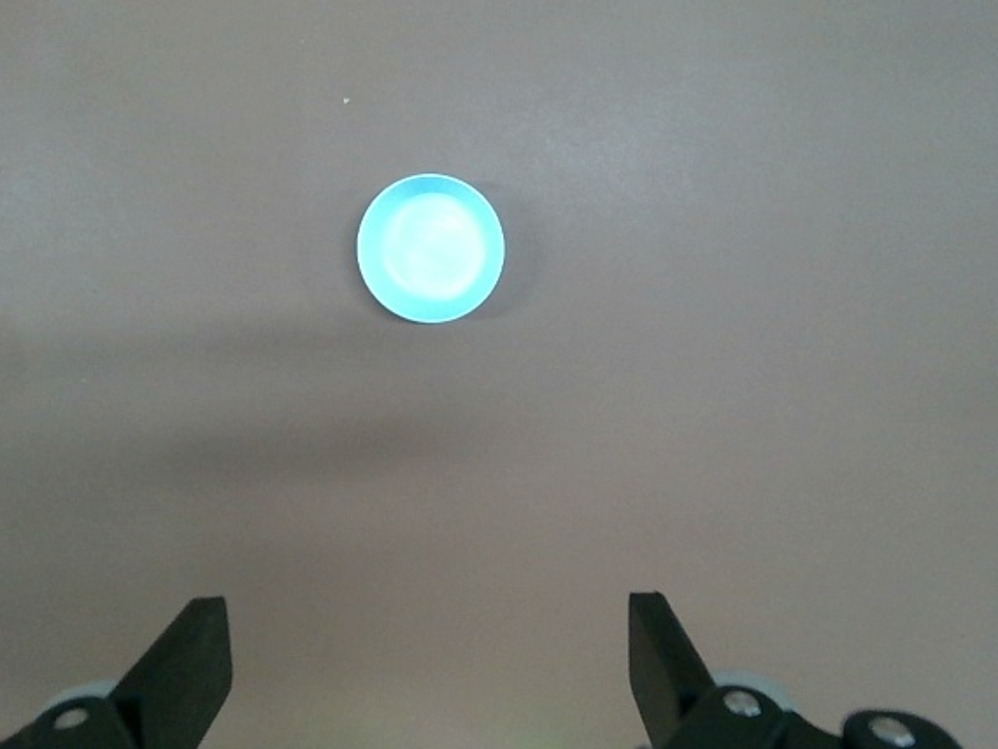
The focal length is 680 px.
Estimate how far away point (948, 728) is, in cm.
67.6
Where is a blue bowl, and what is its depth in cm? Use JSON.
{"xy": [428, 237], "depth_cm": 57.9}
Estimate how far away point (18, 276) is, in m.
0.59
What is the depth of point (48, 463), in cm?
62.3
